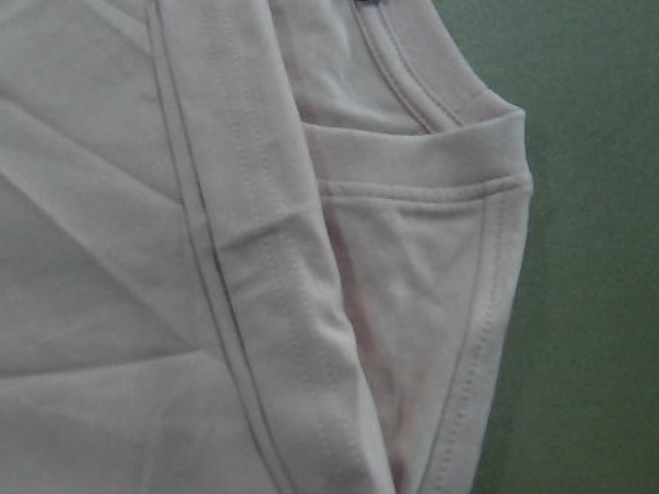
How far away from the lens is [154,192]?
189 millimetres

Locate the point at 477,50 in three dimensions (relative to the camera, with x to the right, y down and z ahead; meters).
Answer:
(0.045, -0.060, 0.206)

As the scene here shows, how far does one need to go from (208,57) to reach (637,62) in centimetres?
12.9

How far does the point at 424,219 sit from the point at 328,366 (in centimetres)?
4.9

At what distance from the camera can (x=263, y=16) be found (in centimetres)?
20.3

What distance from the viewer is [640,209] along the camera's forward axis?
0.626 feet

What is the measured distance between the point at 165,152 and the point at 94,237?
1.24 inches

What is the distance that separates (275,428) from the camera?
166 millimetres

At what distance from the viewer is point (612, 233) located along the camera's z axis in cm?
18.9

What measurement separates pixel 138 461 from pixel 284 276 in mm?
59

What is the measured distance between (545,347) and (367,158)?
0.070 m

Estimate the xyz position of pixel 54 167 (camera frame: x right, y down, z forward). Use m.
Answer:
(-0.079, -0.023, 0.192)

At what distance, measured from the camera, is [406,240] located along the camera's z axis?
185 millimetres

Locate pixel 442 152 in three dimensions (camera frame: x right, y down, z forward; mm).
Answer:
(32, -27, 193)

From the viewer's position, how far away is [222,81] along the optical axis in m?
0.197

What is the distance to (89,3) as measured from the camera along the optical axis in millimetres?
208

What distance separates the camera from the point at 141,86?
0.200 metres

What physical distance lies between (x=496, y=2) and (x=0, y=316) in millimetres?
172
